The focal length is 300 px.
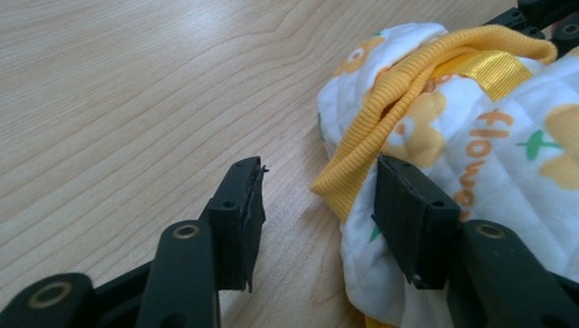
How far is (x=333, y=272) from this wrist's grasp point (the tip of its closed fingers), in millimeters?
39

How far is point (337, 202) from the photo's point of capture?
0.105 m

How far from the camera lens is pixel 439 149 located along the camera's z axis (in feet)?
0.274

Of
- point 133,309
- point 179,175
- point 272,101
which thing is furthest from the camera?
point 272,101

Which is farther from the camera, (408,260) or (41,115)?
(41,115)

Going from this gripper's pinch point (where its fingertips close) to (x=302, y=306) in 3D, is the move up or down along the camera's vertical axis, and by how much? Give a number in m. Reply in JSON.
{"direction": "down", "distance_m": 0.047}

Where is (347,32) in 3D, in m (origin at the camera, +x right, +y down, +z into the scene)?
(0.038, -0.087, 0.195)

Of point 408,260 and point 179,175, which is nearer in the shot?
point 408,260

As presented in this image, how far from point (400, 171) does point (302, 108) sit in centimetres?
8.9

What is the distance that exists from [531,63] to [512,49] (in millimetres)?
14

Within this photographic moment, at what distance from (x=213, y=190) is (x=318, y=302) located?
6.5 centimetres

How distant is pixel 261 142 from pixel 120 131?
0.224 feet

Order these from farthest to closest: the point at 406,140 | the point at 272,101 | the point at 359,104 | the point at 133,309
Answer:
1. the point at 272,101
2. the point at 359,104
3. the point at 406,140
4. the point at 133,309

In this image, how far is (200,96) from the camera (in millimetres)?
158

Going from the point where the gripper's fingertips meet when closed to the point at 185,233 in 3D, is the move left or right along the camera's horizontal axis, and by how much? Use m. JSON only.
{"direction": "left", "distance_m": 0.034}

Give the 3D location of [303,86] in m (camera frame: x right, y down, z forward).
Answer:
(0.008, -0.044, 0.168)

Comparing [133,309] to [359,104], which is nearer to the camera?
[133,309]

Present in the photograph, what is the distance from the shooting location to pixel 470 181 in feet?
0.249

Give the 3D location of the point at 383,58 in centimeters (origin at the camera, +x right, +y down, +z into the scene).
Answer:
(3.6, -4.1, 11.4)

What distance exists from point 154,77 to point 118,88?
0.019 meters

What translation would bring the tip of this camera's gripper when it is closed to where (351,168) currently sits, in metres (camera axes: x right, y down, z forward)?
(0.011, -0.006, -0.015)

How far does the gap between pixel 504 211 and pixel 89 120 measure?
0.169 meters

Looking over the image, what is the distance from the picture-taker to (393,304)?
3.36 inches

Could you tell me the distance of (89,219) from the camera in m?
0.122

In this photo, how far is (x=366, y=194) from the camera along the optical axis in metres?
0.094

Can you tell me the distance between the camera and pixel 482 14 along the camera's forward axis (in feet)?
0.719

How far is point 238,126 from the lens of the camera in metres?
0.151
